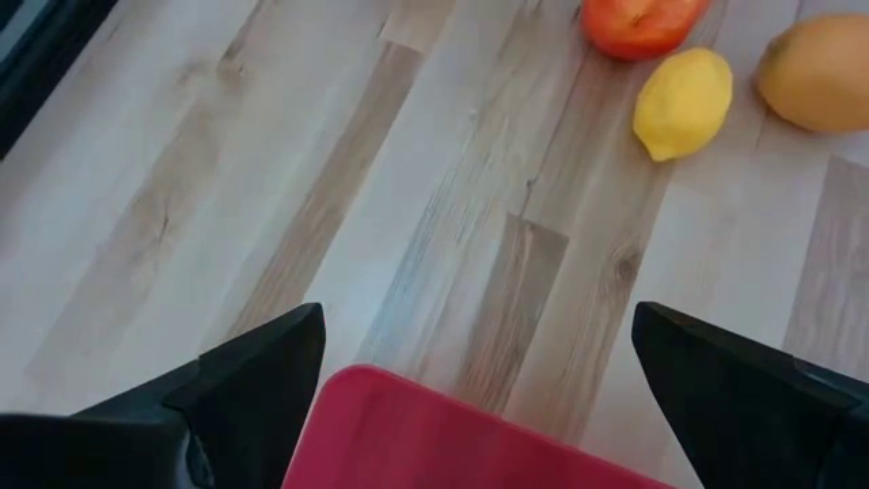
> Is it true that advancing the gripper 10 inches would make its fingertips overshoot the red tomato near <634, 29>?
Yes
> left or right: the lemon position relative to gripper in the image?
Right
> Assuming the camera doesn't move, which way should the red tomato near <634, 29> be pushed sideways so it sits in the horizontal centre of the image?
Left
